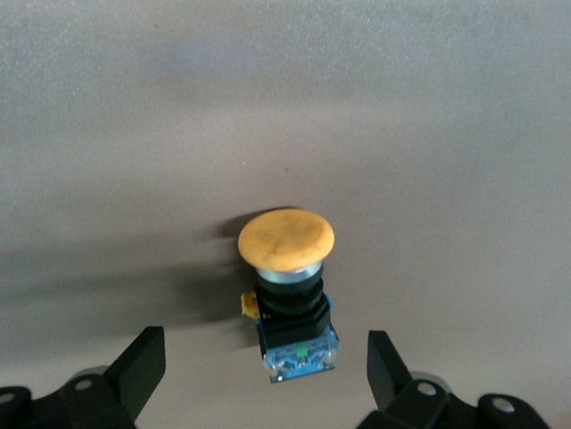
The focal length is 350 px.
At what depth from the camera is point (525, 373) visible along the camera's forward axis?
0.851 feet

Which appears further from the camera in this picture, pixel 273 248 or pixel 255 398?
pixel 255 398

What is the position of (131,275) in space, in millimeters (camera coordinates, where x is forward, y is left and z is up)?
(156, 71, -26)

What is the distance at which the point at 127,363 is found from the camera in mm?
119

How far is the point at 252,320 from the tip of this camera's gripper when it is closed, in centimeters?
2.1

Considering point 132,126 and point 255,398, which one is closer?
point 132,126

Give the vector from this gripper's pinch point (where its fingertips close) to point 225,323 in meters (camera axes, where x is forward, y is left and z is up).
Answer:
(0.015, 0.022, 0.008)

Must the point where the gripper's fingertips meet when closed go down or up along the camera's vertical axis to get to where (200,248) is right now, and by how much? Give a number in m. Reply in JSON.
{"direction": "up", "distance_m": 0.048}

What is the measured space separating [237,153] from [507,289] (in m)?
0.186

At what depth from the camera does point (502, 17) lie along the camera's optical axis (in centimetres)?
14.0

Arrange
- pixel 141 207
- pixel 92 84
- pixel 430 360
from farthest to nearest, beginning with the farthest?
pixel 430 360
pixel 141 207
pixel 92 84

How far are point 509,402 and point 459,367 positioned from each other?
0.164 m

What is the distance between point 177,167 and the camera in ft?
0.456

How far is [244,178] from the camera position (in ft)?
0.482

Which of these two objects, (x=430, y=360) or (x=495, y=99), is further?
(x=430, y=360)

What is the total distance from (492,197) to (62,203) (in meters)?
0.201

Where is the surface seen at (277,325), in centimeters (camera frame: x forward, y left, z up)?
(14.7, 0.4, -4.6)

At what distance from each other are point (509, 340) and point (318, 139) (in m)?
0.205

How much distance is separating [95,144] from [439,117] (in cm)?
14.3

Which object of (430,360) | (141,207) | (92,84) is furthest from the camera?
(430,360)

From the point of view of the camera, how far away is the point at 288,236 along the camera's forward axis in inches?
5.40

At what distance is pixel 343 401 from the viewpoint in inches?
8.99

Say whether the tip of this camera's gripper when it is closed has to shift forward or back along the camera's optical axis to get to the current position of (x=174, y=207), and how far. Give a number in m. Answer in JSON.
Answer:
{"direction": "back", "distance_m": 0.018}

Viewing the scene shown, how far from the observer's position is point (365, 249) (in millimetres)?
177

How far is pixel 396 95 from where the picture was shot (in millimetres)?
145

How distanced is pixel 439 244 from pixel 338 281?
5.8cm

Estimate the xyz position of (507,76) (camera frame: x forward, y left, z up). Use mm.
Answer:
(151, -97, 63)
